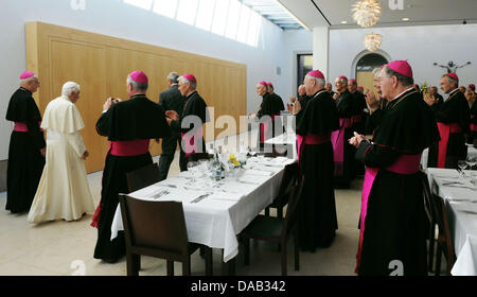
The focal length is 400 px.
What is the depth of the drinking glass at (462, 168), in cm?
374.7
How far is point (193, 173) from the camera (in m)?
3.662
